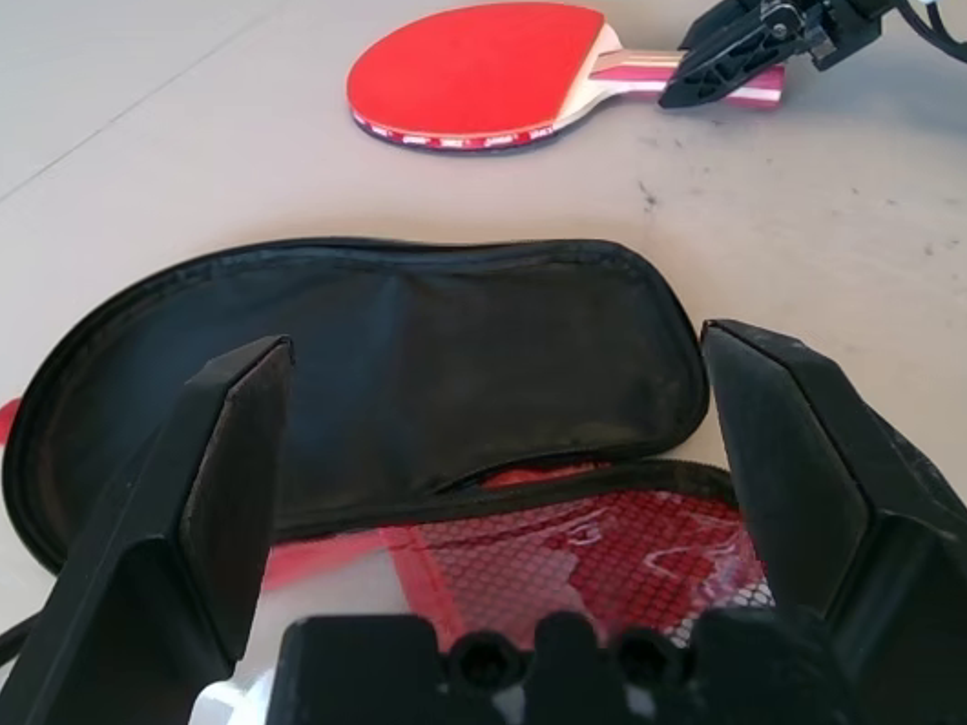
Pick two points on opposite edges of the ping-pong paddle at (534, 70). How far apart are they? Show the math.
Actual size ≈ 19.3 cm
Edge pixels: (347, 94), (678, 53)
Apparent size = √((678 − 347)² + (94 − 53)²) = 334 px
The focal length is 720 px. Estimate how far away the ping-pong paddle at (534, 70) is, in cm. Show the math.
Depth = focal length × actual size ÷ apparent size = 720 × 19.3 ÷ 334 = 41.6 cm
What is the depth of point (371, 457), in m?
0.263
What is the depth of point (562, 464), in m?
0.246
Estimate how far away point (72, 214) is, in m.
0.401
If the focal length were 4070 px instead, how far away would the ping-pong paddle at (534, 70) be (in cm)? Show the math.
Depth = focal length × actual size ÷ apparent size = 4070 × 19.3 ÷ 334 = 235.2 cm
